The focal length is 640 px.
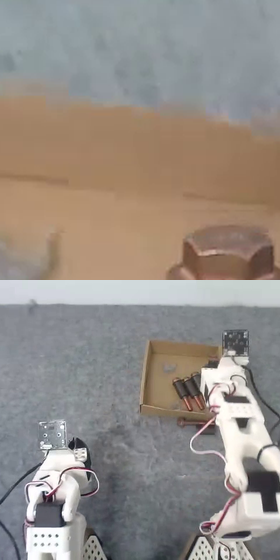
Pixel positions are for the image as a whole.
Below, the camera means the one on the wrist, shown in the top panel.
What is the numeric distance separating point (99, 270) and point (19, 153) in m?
0.05

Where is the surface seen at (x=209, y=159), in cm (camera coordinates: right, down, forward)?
(2.2, 0.6, 21.1)

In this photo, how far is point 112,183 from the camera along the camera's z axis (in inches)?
9.02

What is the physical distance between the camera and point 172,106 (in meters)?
0.26

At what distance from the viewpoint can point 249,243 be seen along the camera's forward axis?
4.08 inches

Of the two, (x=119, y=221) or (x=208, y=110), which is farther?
(x=208, y=110)

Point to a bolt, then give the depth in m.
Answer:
[227, 267], 0.102 m

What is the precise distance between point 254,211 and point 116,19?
0.11 m

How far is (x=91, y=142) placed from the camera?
0.714 feet

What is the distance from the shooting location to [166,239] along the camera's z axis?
0.22m

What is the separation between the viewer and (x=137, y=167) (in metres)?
0.22

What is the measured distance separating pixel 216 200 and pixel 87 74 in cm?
8.0

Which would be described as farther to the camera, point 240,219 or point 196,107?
point 196,107

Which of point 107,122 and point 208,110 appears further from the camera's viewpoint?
point 208,110

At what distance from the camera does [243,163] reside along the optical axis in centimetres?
21.0

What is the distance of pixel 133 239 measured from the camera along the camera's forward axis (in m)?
0.22

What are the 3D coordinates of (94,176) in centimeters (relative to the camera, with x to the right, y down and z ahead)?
(-1.5, 1.3, 22.9)

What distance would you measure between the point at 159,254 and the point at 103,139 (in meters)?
0.04
